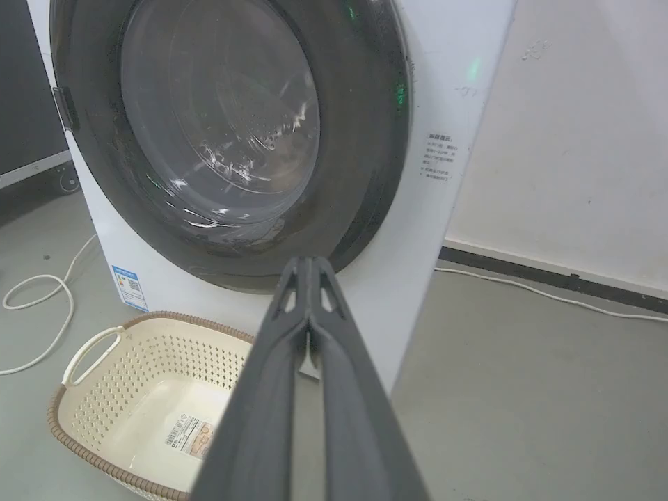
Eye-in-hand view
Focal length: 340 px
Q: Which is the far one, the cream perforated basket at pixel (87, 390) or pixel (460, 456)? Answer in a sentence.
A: Out of the cream perforated basket at pixel (87, 390) and pixel (460, 456), the one further from the camera is pixel (460, 456).
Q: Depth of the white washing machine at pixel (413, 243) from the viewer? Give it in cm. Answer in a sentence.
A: The depth of the white washing machine at pixel (413, 243) is 42.3 cm.
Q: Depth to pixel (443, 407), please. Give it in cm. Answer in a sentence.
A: The estimated depth of pixel (443, 407) from the camera is 66.0 cm.
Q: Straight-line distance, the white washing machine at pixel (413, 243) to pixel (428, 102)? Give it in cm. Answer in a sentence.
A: The white washing machine at pixel (413, 243) and pixel (428, 102) are 16.0 cm apart.
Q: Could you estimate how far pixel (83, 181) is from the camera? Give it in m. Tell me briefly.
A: Pixel (83, 181) sits 0.557 m from the camera.
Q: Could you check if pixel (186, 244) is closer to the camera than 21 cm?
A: no
